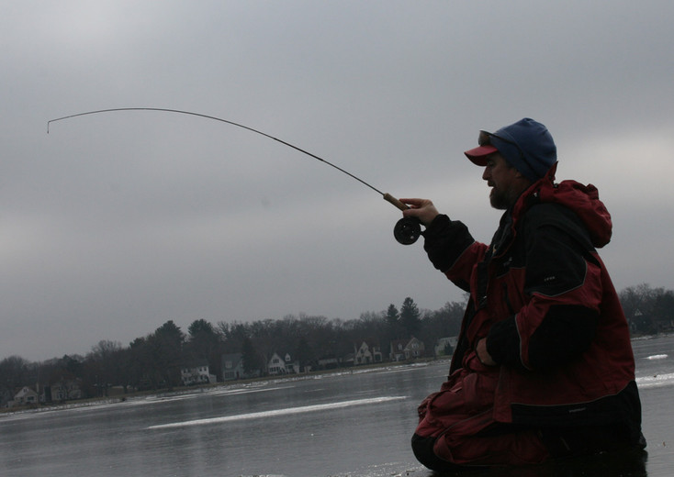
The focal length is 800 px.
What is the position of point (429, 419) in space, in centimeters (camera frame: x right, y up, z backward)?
(44, -87, -380)

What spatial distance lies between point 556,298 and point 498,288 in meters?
0.55

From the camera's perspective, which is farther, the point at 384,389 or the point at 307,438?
the point at 384,389

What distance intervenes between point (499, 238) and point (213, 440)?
10185mm

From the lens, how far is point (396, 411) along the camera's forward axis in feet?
46.5

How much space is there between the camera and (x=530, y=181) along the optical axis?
372 cm

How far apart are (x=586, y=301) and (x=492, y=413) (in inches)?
28.7

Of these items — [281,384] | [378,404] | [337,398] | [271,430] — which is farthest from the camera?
[281,384]

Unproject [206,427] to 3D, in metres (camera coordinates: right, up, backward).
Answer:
(-2.80, -4.06, -17.02)

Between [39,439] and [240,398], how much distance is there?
16054mm

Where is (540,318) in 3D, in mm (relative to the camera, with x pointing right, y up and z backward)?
(806, -319, -3152)

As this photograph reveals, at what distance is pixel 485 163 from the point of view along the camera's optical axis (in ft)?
12.7

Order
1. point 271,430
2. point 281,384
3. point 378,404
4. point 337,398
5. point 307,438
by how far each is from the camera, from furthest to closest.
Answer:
point 281,384 → point 337,398 → point 378,404 → point 271,430 → point 307,438

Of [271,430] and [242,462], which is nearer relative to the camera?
[242,462]

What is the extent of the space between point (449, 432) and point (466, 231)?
3.71 ft

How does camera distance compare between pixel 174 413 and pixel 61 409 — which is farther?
pixel 61 409

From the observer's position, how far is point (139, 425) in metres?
22.6

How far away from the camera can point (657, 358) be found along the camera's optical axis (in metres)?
26.7

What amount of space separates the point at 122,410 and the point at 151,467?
1297 inches

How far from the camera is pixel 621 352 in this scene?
336cm

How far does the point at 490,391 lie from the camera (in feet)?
11.7

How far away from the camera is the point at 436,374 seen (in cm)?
3584

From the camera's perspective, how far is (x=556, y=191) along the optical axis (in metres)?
3.43
